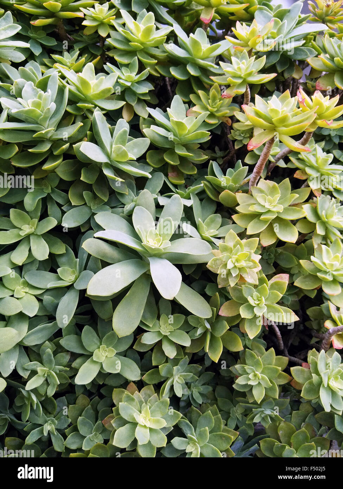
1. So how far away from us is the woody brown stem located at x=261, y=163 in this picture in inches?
16 in
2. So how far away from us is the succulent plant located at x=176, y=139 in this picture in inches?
17 in
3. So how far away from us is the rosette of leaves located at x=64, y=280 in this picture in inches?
16 in
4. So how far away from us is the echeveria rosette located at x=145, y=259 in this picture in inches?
16 in
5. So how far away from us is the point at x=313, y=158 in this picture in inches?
17 in
